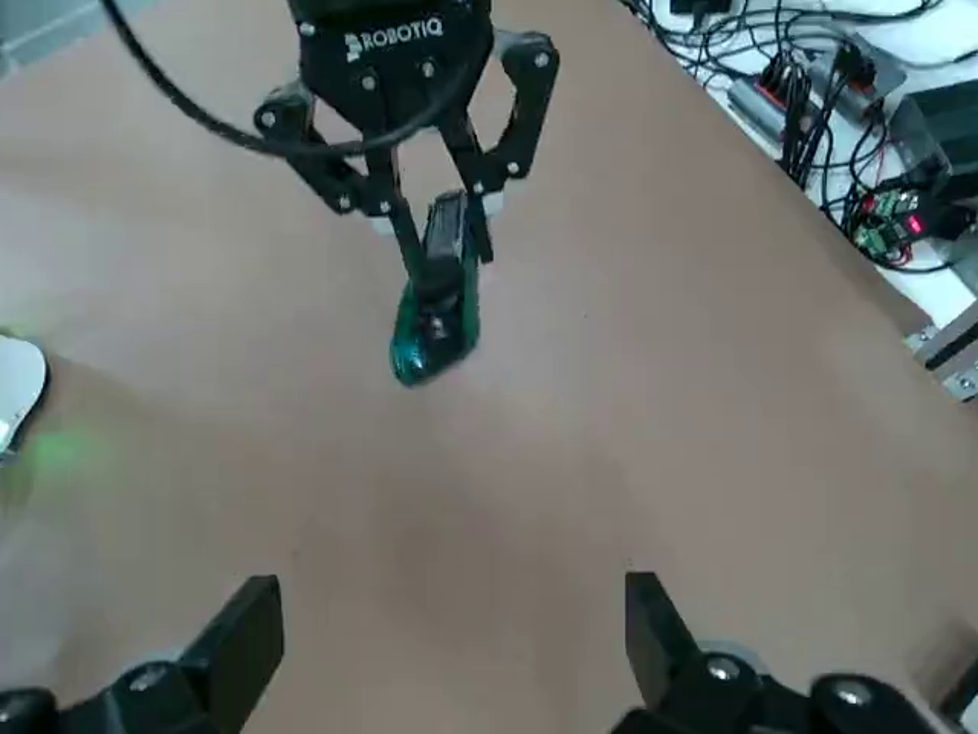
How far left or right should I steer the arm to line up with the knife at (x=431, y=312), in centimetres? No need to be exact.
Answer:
2 cm to the left
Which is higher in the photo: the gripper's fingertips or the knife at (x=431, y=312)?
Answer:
the knife at (x=431, y=312)
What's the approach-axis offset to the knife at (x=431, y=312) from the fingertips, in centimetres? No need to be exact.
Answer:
12 cm
